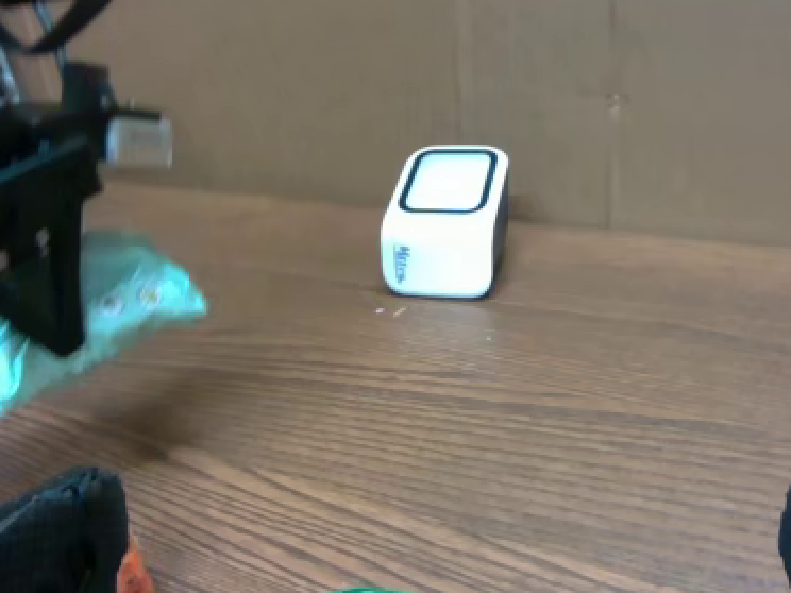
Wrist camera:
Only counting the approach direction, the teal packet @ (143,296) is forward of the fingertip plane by 23 centimetres.
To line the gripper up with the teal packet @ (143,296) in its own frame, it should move 16 centimetres to the left and 9 centimetres down.
